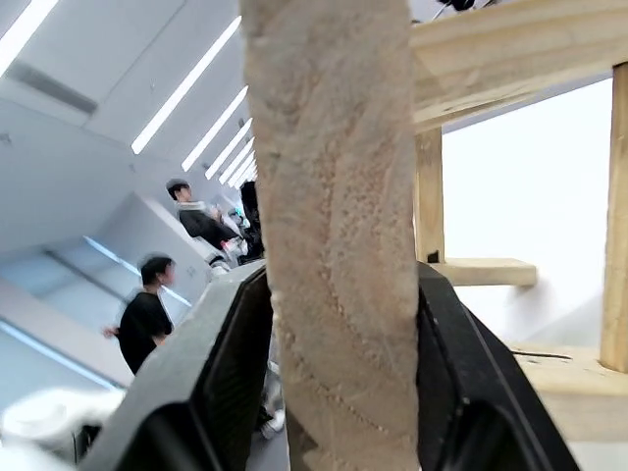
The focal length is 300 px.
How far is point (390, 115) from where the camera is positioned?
2.49 inches

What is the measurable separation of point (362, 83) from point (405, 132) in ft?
0.045

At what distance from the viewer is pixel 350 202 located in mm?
64

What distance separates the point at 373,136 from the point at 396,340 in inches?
1.79

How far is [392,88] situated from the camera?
6.3cm

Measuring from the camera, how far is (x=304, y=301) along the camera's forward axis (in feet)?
0.218

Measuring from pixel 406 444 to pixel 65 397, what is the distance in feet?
1.273

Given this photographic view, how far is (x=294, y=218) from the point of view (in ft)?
0.215

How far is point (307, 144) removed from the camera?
0.064m

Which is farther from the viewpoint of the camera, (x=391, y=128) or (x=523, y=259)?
(x=523, y=259)

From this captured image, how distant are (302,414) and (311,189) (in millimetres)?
55

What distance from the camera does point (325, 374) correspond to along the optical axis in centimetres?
7.0

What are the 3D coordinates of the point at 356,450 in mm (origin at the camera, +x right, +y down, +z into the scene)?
(8, 51, 75)

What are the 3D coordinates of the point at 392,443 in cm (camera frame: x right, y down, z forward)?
(1.6, 4.8, 7.3)

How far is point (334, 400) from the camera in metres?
0.072

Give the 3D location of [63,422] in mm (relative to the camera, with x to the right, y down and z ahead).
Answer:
(-250, 165, 281)

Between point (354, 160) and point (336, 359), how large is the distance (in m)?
0.045

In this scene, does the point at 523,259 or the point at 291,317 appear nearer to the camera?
the point at 291,317

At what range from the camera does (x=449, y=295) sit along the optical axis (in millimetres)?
71

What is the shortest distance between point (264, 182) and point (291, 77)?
2.3 centimetres

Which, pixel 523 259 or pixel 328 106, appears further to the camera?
pixel 523 259
